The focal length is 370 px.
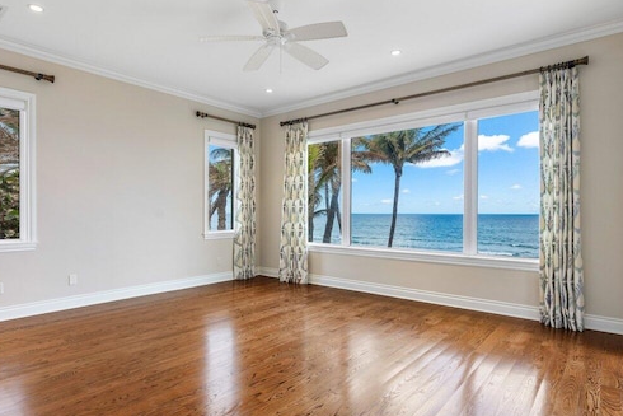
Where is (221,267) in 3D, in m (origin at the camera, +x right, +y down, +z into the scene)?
(-1.50, 0.99, 6.05)

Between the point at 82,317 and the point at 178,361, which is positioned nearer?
the point at 178,361

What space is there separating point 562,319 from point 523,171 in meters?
1.64

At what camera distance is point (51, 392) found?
229cm

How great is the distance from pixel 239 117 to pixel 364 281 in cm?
346

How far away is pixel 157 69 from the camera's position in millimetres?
4613

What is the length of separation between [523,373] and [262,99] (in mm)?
4953

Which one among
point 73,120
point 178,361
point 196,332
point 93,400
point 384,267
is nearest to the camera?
point 93,400

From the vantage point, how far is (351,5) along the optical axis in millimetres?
3273

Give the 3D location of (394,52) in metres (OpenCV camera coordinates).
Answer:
(0.92, -1.75, 4.27)

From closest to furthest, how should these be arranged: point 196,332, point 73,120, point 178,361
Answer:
point 178,361
point 196,332
point 73,120

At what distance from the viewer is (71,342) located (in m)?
3.17

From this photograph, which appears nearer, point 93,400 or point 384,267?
point 93,400

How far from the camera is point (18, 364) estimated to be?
2.69m

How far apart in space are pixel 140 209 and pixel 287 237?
2329mm

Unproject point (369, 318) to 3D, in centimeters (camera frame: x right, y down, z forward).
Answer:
(63, 122, 411)

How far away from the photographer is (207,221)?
19.2 feet

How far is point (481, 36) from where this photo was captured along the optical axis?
3922 millimetres

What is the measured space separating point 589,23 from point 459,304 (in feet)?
10.4

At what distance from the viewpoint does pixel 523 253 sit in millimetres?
4333

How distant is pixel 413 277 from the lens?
498cm

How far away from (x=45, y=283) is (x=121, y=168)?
164 centimetres

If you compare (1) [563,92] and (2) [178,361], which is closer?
(2) [178,361]
